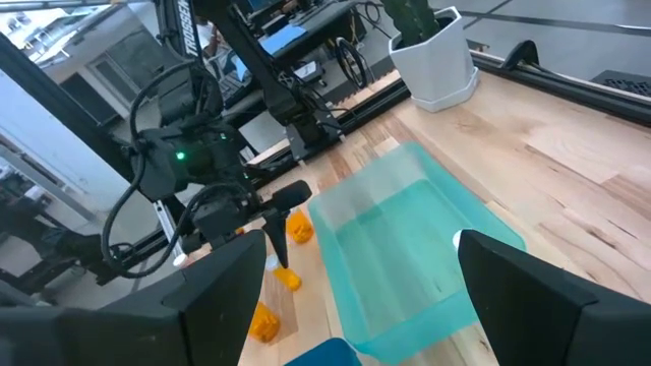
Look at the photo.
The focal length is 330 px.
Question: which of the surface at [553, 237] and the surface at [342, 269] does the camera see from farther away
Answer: The surface at [342, 269].

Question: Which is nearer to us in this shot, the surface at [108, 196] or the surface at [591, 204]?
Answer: The surface at [591, 204].

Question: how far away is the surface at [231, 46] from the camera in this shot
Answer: 591 mm.

